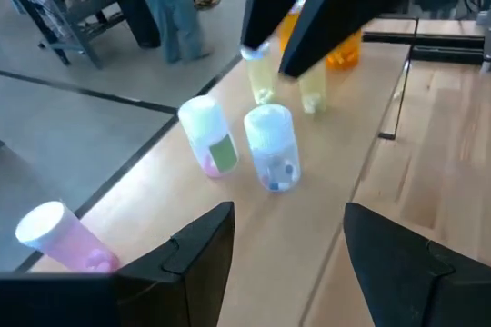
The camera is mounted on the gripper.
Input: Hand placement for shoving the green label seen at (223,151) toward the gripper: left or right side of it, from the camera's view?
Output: Left.
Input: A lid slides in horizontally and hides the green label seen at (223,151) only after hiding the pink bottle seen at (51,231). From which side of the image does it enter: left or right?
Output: Left.
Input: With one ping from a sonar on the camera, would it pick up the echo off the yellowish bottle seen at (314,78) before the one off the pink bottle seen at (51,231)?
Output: No.
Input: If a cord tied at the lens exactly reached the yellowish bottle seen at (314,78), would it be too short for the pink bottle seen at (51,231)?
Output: No.
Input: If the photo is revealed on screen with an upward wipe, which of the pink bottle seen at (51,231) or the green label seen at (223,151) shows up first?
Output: The pink bottle.
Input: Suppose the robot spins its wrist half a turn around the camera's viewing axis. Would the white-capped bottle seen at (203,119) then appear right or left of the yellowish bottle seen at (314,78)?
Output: Right.
